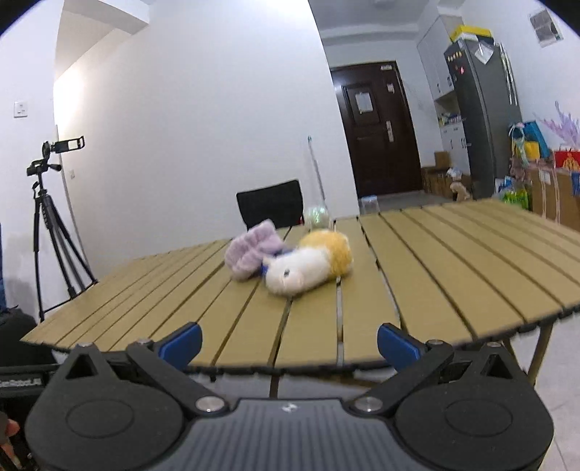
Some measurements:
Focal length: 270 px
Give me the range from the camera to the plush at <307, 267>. 32.4 cm.
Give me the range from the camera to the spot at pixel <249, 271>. 41.2 cm.
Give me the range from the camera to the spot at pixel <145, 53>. 157.4 cm.
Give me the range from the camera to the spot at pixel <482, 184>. 225.3 cm.
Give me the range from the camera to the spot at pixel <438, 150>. 353.0 cm.
